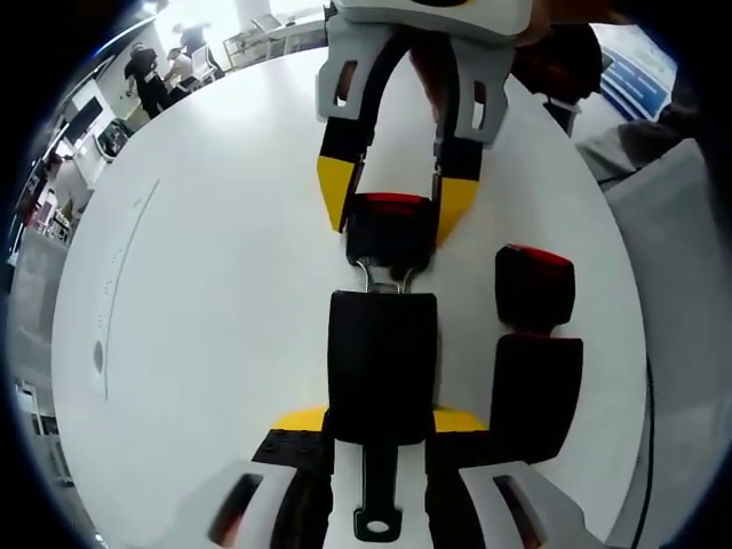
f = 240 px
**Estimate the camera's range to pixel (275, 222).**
162 millimetres

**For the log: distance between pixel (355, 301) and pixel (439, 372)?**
66 millimetres

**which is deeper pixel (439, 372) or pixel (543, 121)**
Pixel (543, 121)

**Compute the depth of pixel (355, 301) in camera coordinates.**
104 millimetres

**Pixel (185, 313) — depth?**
144 millimetres

